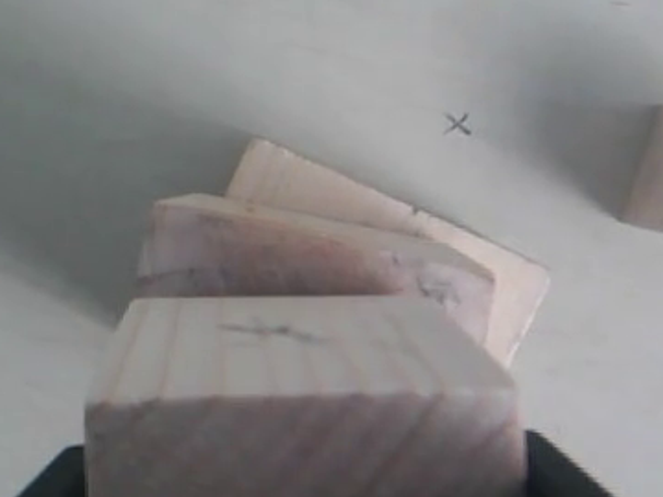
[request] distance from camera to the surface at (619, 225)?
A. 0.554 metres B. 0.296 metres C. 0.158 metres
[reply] B.
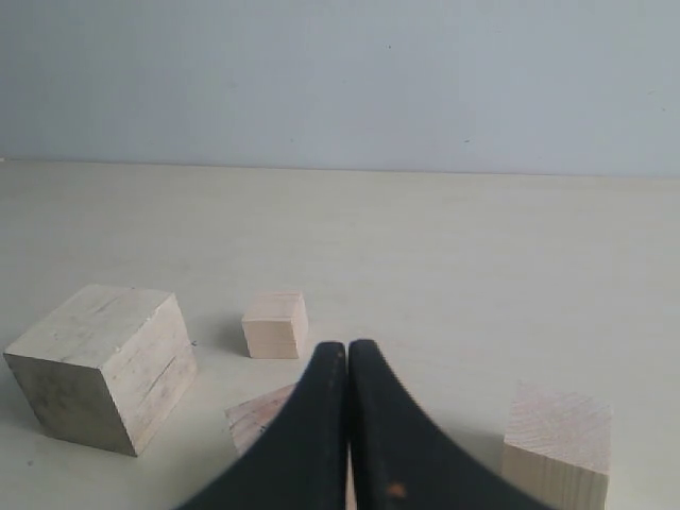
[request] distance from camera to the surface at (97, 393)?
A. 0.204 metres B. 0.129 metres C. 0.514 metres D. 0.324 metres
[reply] D.
